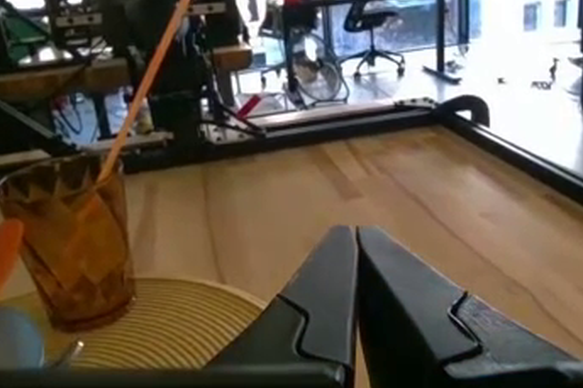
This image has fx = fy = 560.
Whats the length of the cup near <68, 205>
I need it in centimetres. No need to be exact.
about 13 cm

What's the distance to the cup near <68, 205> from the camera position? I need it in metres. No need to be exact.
about 0.37 m

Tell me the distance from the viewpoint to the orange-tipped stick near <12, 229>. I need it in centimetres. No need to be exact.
about 34 cm

